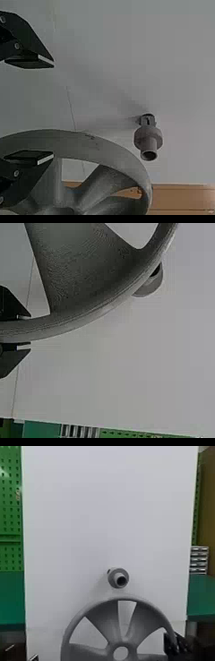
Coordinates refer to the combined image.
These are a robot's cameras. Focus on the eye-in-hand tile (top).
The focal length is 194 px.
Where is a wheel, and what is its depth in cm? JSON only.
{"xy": [116, 155], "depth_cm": 24.6}
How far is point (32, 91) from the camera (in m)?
0.476
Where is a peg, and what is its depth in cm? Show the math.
Pixel: (148, 138)
Endpoints: (133, 137), (162, 137)
Apparent span = 162 - 133 = 29 px
Actual span ≈ 6.6 cm
Depth = focal length × actual span / apparent span = 194 × 6.6 / 29 = 44.2 cm
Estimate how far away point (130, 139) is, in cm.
56.2
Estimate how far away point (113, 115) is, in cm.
51.1
